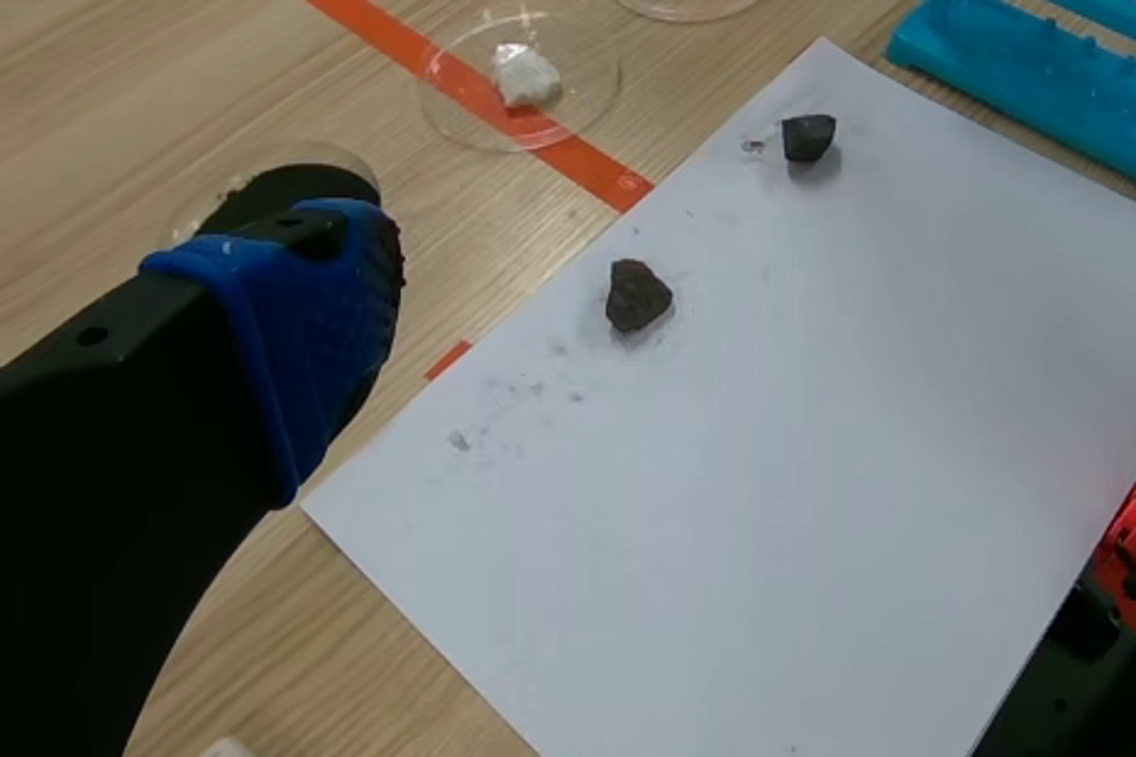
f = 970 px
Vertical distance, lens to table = 305 mm
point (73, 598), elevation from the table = 234 mm
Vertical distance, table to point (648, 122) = 0 mm
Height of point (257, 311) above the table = 232 mm
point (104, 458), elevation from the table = 239 mm
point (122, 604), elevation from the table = 229 mm
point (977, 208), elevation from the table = 0 mm
